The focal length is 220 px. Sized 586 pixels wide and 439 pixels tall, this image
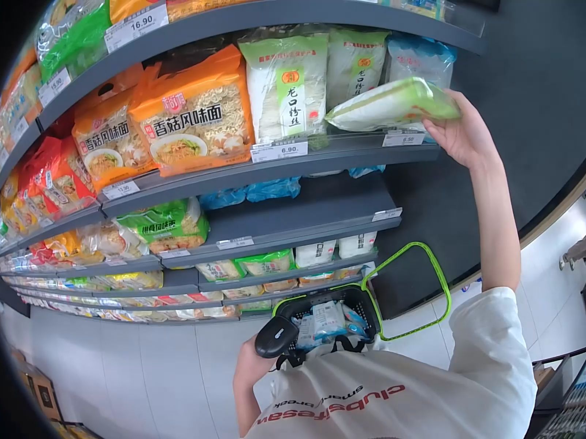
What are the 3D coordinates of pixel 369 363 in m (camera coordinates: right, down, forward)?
(0.134, 0.276, 0.340)

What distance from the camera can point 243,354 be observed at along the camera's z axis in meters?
0.39

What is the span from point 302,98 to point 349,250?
671 millimetres

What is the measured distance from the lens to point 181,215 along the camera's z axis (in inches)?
20.48

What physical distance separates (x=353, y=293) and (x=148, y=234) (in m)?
1.07

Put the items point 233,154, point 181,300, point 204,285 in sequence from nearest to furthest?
point 233,154 < point 204,285 < point 181,300

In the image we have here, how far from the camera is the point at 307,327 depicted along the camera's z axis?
1.23m

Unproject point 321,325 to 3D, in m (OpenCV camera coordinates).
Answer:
(0.139, 0.579, 1.118)

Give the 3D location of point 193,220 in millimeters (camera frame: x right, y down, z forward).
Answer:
(-275, 3, 574)

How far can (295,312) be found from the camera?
4.244 ft

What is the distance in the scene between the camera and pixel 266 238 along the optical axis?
0.66 meters

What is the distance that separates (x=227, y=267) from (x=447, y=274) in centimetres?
83.8

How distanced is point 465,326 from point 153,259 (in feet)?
2.72

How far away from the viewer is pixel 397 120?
0.29 meters

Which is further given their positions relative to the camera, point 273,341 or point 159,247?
point 159,247

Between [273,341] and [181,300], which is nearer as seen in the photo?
[273,341]

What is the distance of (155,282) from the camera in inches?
33.65

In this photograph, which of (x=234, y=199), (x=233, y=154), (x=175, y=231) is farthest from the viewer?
(x=234, y=199)

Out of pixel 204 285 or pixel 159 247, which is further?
pixel 204 285

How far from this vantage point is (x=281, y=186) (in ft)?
2.29

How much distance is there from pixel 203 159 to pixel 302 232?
38.5 centimetres

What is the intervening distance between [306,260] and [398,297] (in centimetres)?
74.0

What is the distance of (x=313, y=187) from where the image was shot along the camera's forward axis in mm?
770
